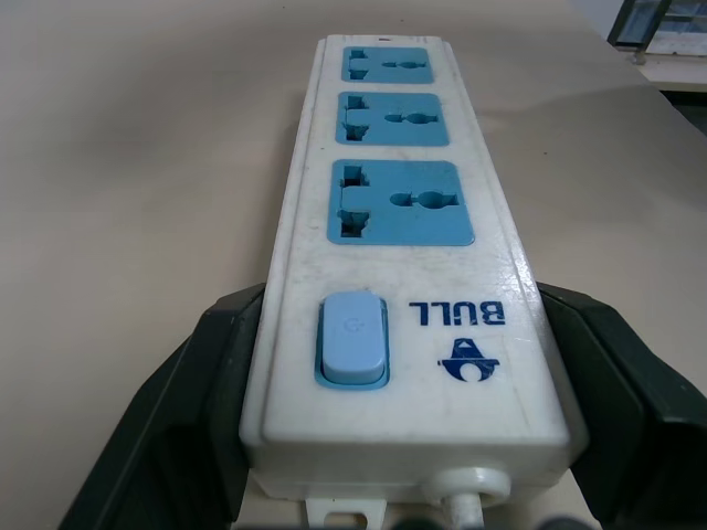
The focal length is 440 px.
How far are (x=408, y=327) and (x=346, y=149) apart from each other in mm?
61

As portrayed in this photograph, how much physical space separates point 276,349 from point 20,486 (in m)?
0.060

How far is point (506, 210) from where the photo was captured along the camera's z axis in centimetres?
10.2

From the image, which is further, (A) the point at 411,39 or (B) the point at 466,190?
(A) the point at 411,39

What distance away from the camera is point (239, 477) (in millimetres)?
69

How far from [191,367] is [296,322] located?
0.020m

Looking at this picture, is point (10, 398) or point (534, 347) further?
point (10, 398)

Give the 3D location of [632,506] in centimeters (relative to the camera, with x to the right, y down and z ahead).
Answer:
(4.1, 3.5, 6.3)

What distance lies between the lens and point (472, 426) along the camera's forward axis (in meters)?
0.066

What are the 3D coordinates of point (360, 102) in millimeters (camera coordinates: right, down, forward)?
(2, -54, 143)

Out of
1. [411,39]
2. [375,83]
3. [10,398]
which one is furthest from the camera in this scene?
[411,39]

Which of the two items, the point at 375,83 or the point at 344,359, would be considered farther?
the point at 375,83

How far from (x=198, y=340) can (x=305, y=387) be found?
19mm

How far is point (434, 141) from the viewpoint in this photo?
12.4 cm

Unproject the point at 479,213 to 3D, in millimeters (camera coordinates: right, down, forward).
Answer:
(29, -12, 102)

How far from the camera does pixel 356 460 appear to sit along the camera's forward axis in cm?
7.0

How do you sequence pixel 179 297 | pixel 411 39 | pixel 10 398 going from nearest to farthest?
pixel 10 398 → pixel 179 297 → pixel 411 39

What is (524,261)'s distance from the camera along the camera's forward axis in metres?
0.091

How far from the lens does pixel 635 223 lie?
0.150 m

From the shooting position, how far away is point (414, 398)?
0.229ft

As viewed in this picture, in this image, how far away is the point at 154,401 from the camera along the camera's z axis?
0.062 meters

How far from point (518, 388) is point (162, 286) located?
95mm

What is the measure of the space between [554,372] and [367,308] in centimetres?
3.4
